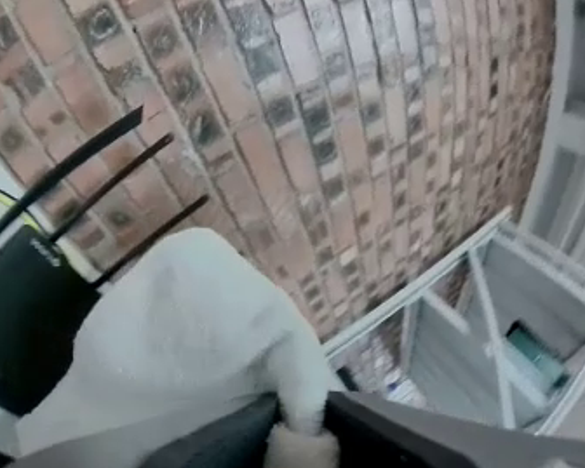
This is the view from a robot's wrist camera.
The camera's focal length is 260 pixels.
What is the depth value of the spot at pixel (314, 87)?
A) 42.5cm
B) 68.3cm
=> A
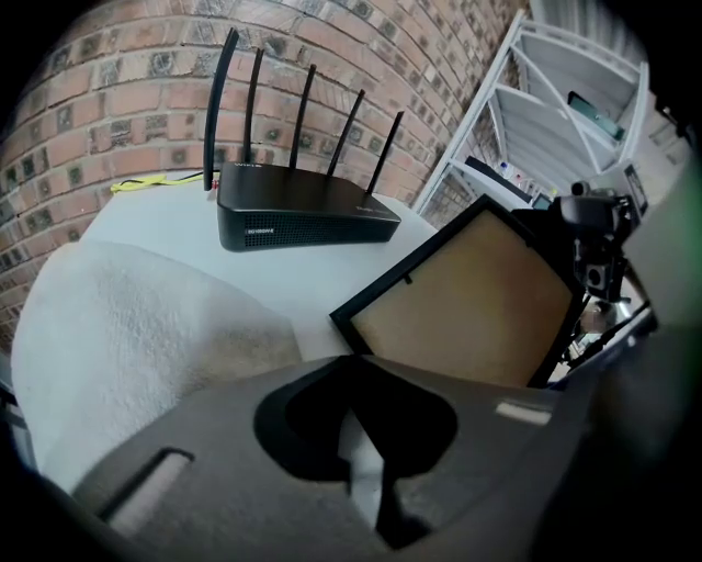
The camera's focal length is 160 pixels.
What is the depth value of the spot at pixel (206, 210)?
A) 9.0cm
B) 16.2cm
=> B
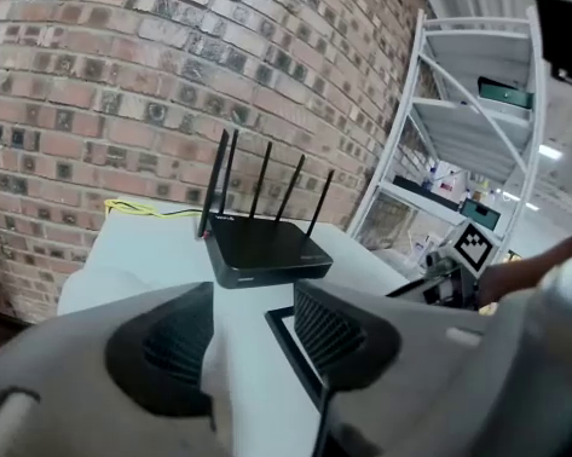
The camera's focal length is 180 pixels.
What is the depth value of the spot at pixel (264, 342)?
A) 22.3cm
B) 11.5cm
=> A
